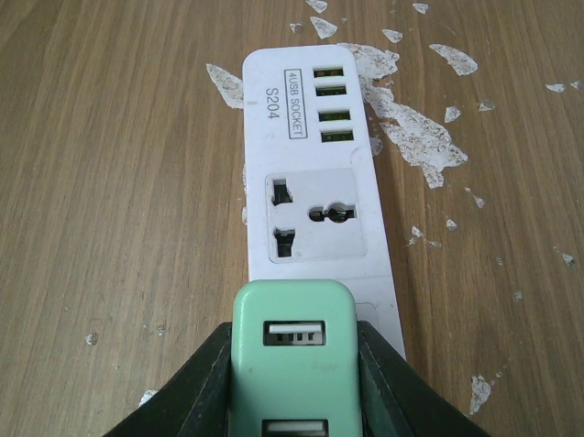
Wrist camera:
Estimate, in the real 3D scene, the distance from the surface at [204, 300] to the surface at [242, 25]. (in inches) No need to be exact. Straight line: 6 inches.
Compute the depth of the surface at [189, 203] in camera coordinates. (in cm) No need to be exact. Roughly 16 centimeters.
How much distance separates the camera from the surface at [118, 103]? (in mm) It's about 183 millimeters away.
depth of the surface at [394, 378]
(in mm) I'd say 63 millimeters.
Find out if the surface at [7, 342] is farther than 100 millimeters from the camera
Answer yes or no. Yes
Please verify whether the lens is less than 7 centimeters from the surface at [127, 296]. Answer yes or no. No
